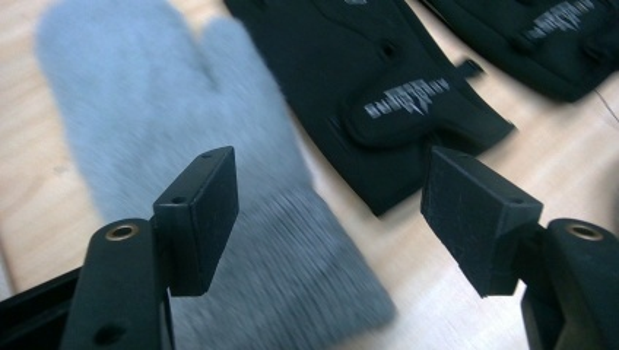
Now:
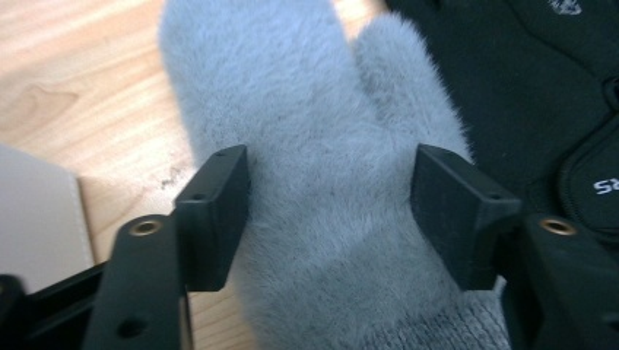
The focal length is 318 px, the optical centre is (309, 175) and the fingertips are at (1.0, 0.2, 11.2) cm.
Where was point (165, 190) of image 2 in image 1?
[62, 177]
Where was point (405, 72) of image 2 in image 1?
[232, 55]
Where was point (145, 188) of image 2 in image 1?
[42, 178]
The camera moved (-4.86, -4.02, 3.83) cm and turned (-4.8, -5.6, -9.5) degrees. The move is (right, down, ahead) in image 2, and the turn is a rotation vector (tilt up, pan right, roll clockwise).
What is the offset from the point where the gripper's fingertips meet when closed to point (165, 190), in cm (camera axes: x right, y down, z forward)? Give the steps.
In image 1: (62, 177)
Lens distortion: small
Without the rotation = (62, 177) rotated by (4.8, 5.6, 9.5) degrees = (112, 115)
Parallax in y = 115 - 190 = -75 px
Pixels from centre = 115 - 175 = -60 px
Depth = (focal length × move down - pixels from centre × move ahead) / parallax = (318 × (-4.02) - (-60) × 3.83) / (-75) = (-1278.36 - (-229.8)) / (-75) = -1048.56 / (-75) = 14.0 cm
Right of the camera = (x - centre x) × depth / focal length = (165 - 309) × 14.0 / 318 = -6.3 cm
Down from the camera = (y - centre y) × depth / focal length = (190 - 175) × 14.0 / 318 = 0.7 cm
From the fingertips = (right, down, depth) - fingertips = (-6.3, 0.7, 14.0) - (1.0, 0.2, 11.2) = (-7.3, 0.5, 2.8) cm
Between the fingers? no
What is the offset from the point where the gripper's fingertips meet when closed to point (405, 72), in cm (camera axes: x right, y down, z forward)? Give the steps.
In image 1: (232, 55)
Lens distortion: small
Without the rotation = (232, 55) rotated by (4.8, 5.6, 9.5) degrees = (285, 17)
Parallax in x = 285 - 405 = -120 px
Pixels from centre = 285 - 309 = -24 px
Depth = (focal length × move right - pixels from centre × move ahead) / parallax = (318 × (-4.86) - (-24) × 3.83) / (-120) = (-1545.48 - (-91.92)) / (-120) = -1453.56 / (-120) = 12.1 cm
Right of the camera = (x - centre x) × depth / focal length = (405 - 309) × 12.1 / 318 = 3.7 cm
Down from the camera = (y - centre y) × depth / focal length = (72 - 175) × 12.1 / 318 = -3.9 cm
From the fingertips = (right, down, depth) - fingertips = (3.7, -3.9, 12.1) - (1.0, 0.2, 11.2) = (2.7, -4.1, 0.9) cm
Between the fingers? no
